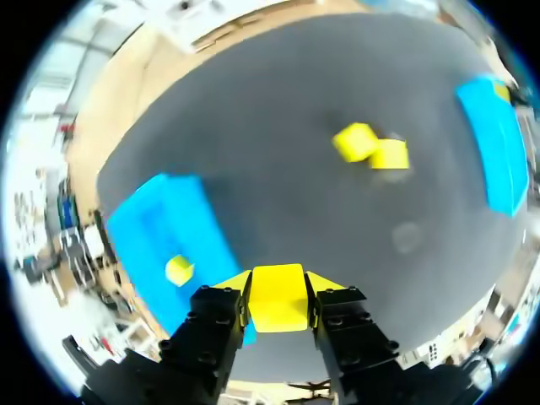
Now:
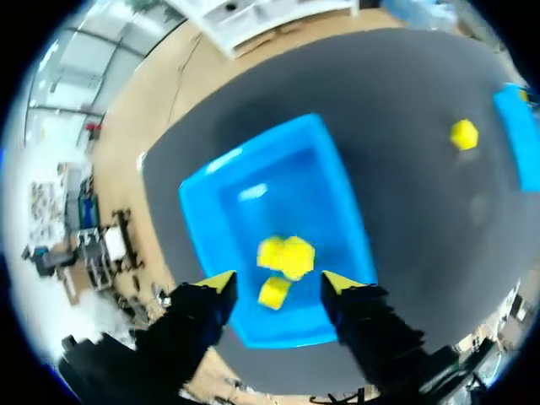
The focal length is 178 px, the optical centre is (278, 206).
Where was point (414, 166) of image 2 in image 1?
[297, 196]
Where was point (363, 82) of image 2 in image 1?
[246, 100]
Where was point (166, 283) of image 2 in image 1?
hidden
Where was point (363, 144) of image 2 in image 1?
[235, 177]
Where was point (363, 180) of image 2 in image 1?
[235, 213]
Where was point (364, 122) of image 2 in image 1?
[238, 151]
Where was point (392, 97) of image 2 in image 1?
[280, 112]
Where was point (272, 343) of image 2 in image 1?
hidden
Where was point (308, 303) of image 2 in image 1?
hidden
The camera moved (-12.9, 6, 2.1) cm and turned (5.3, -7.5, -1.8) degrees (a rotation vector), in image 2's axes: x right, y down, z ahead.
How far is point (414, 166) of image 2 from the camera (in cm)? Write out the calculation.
In image 1: (297, 196)
Lens distortion: too large to triangulate
Depth ≈ 17.7 cm
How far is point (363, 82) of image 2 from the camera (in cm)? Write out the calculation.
In image 1: (246, 100)
Lens distortion: too large to triangulate
Depth ≈ 18.3 cm
